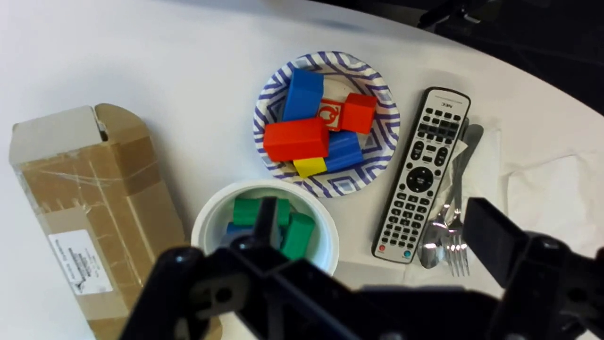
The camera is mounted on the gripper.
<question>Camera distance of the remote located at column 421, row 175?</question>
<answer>38.5 centimetres</answer>
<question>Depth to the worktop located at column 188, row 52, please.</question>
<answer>36.4 centimetres</answer>
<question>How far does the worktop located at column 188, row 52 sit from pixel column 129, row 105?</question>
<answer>8.8 centimetres</answer>
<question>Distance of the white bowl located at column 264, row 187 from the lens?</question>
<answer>36.0 centimetres</answer>
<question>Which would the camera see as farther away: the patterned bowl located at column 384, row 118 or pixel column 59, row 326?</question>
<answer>pixel column 59, row 326</answer>
